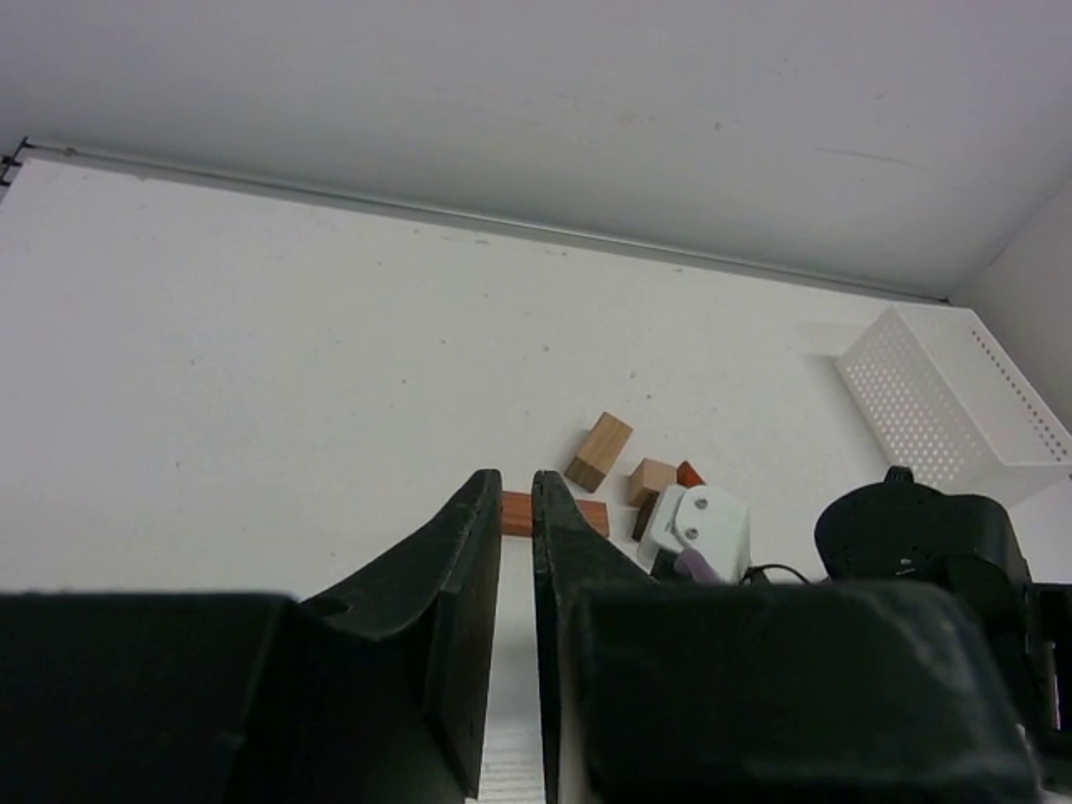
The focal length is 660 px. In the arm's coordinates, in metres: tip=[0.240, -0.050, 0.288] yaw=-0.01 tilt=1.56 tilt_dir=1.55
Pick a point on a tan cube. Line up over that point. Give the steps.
Tan cube: pixel (642, 486)
Spot straight below the gripper: (382, 749)
Offset right in the picture ≈ 0.172 m
Offset up in the picture ≈ 0.192 m
Picture right, in the arm's axes = (cos(yaw), sin(yaw)) = (cos(-0.01), sin(-0.01)) = (1.000, -0.010)
Picture up, in the arm's axes = (-sin(yaw), cos(yaw)) = (0.010, 1.000)
Move = offset right × picture right + offset up × picture up = 0.172 × (1.000, -0.010) + 0.192 × (0.010, 1.000) = (0.174, 0.190) m
Target = tip + move = (0.240, -0.050) + (0.174, 0.190) = (0.414, 0.140) m
Distance to move = √(0.174² + 0.190²) = 0.258 m
Lined up to begin with (within 0.02 m)? 0.258 ≥ 0.02, so no
